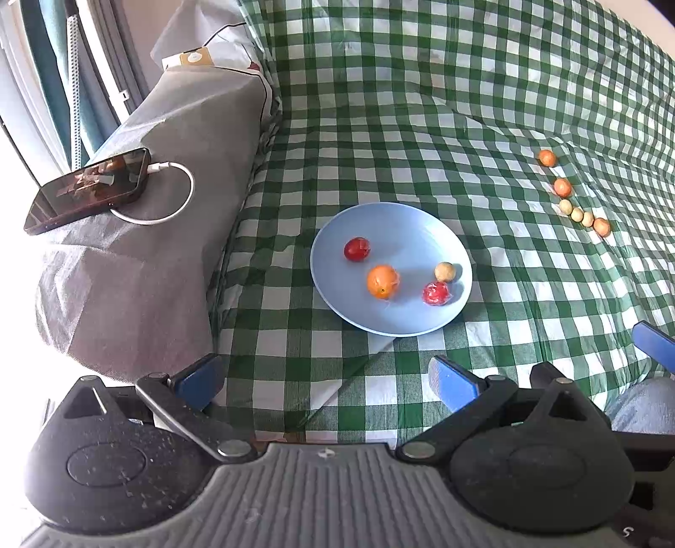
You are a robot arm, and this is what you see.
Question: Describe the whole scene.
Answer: A light blue plate with a few small round fruits sits on a green and white checked cloth, and more small round fruits lie on the cloth to the right. On the left, a phone with a white cable rests on a grey covered surface. Black gripper parts with blue pads are visible along the bottom.

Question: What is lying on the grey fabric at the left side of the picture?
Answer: A phone with a white cable

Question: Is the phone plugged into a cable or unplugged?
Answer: It is plugged into a cable.

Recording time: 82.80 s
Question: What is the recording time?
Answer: The recording time is 82.80 s.

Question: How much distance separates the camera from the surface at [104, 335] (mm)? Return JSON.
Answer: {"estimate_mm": 199}

